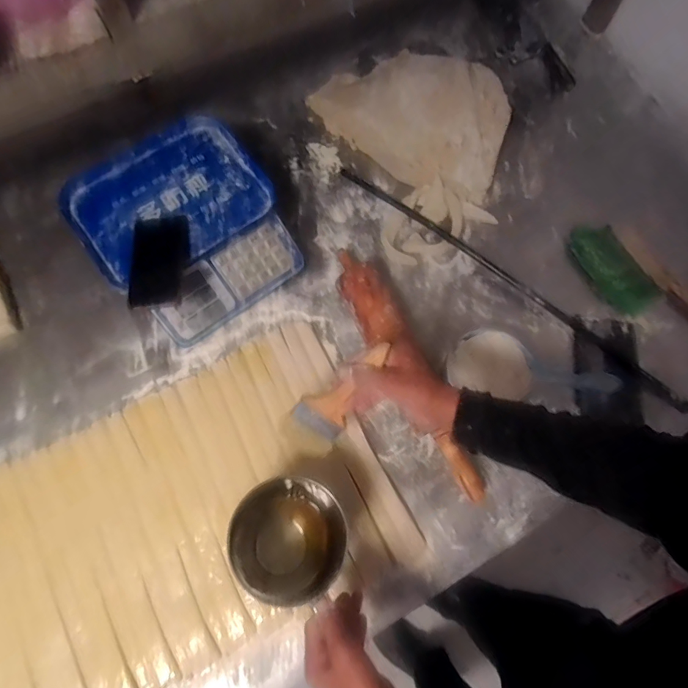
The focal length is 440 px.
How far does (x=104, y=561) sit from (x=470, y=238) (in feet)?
2.690

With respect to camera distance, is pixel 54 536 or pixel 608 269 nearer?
pixel 54 536

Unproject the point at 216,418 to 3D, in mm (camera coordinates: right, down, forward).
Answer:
(-206, 121, 708)

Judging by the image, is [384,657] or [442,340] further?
[384,657]

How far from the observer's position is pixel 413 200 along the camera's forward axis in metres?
0.854

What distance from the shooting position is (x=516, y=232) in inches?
33.71

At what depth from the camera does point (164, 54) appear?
0.583 m

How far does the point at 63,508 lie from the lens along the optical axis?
2.182ft

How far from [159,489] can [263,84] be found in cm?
83.8

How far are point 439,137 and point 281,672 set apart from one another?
92.0 cm

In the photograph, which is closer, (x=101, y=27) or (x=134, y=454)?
(x=101, y=27)

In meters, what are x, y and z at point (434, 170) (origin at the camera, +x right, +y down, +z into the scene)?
(0.170, -0.327, 0.826)

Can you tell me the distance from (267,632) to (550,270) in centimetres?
77.5

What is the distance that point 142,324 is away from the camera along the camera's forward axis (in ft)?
2.538

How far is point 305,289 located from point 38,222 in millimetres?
526

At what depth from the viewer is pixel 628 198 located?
89.0 centimetres

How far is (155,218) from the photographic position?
713mm

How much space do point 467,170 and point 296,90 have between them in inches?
16.26

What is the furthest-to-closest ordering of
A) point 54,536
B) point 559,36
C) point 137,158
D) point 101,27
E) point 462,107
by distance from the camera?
point 559,36, point 462,107, point 137,158, point 54,536, point 101,27

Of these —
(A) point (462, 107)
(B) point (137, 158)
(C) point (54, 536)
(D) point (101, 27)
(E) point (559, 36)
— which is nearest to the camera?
(D) point (101, 27)

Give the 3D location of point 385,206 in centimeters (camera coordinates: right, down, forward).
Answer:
(8.2, -26.8, 85.7)

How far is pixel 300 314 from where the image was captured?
77.6 centimetres

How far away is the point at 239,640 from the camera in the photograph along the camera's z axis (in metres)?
0.618
